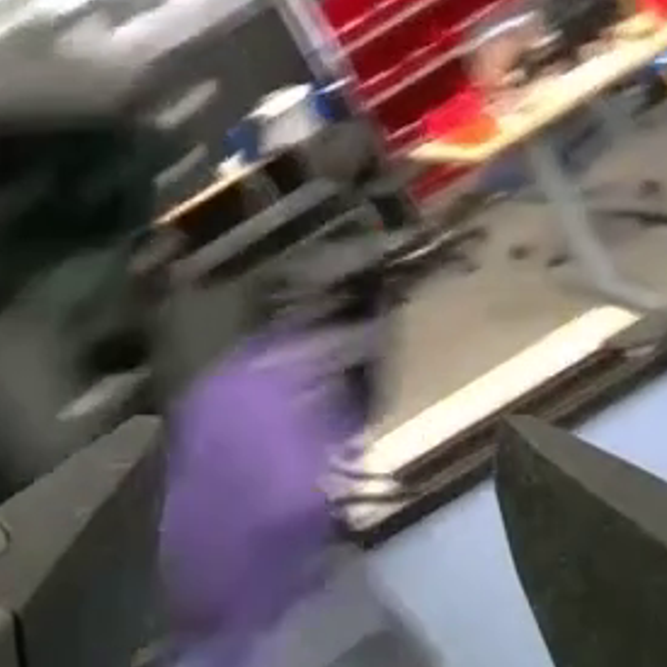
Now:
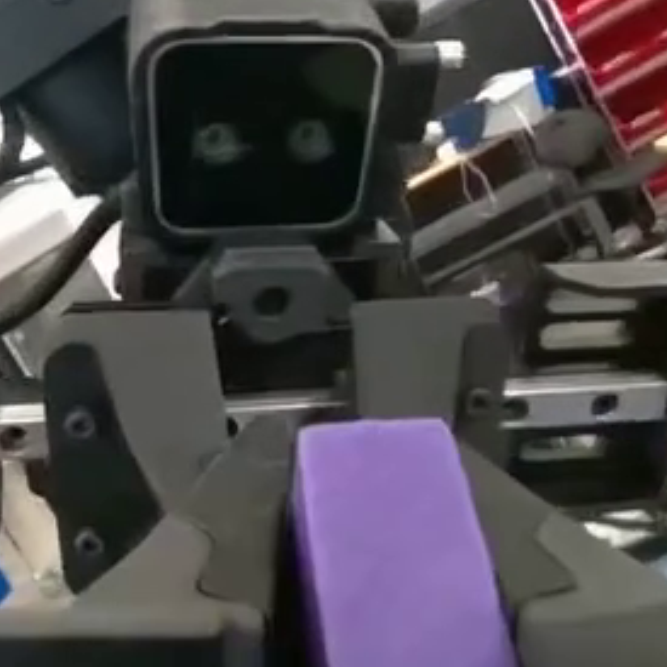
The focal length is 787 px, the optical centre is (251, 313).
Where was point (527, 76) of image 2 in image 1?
[300, 92]
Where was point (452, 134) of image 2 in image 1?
[235, 149]
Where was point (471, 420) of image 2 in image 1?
moved
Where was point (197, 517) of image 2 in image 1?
on the gripper
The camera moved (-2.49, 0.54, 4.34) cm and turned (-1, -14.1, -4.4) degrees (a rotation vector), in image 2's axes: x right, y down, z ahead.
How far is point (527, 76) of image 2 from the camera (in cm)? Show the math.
Match in image 1: (300, 92)
Lens distortion: small
With the camera's turn undone = (300, 92) rotated by (1, 14.1, 4.4) degrees = (521, 78)
Parallax in x = 521 − 527 = -6 px, too small to triangulate
Depth by eye ≈ 372.0 cm
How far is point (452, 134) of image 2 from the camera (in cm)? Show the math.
Match in image 1: (235, 149)
Lens distortion: small
With the camera's turn undone = (235, 149) rotated by (1, 14.1, 4.4) degrees = (446, 137)
Parallax in x = 446 − 452 = -6 px, too small to triangulate
Depth by eye ≈ 394.0 cm
